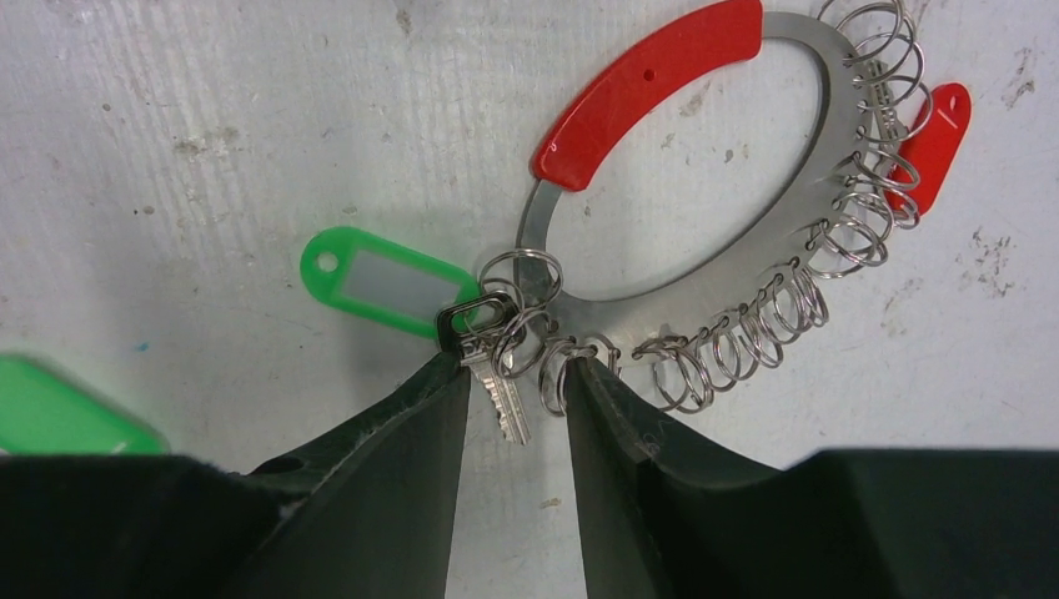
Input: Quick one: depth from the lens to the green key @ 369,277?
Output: approx. 14.3 cm
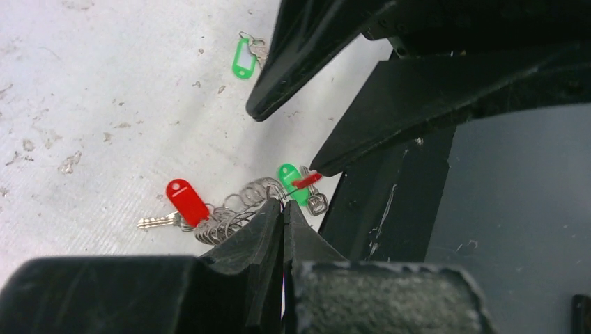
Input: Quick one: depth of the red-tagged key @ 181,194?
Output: approx. 26.8 cm
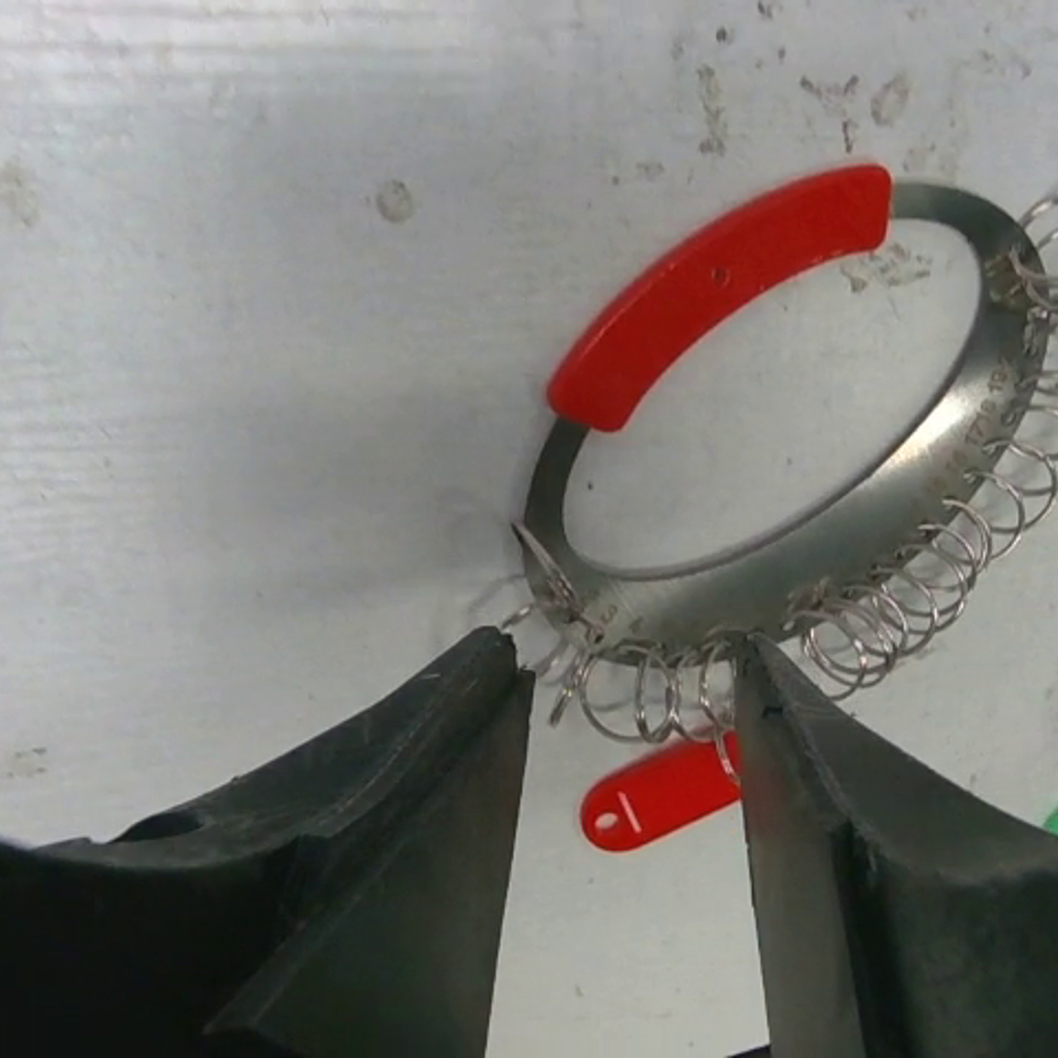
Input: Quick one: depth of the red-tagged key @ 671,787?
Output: approx. 23.3 cm
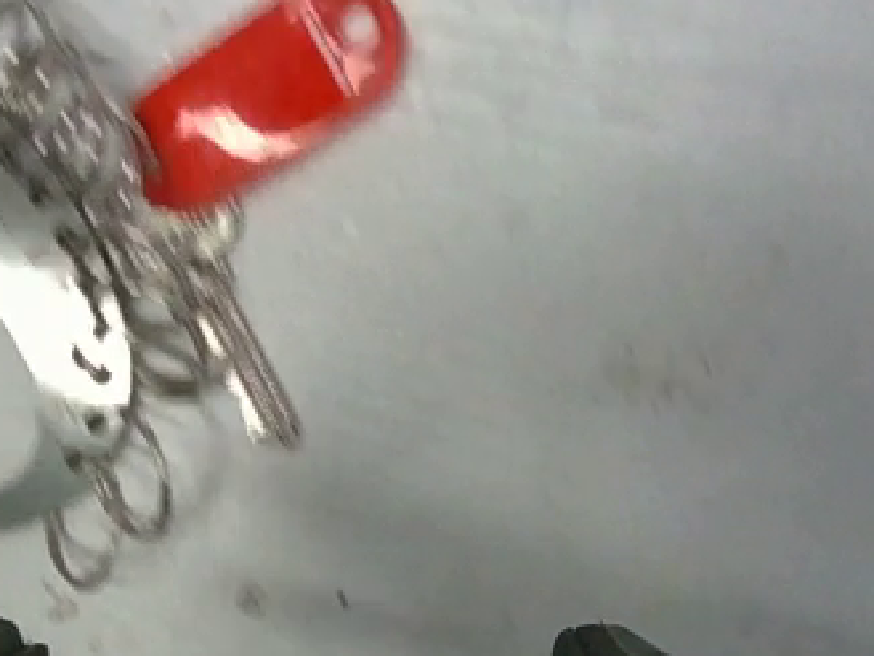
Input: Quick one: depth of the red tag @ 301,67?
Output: approx. 17.6 cm
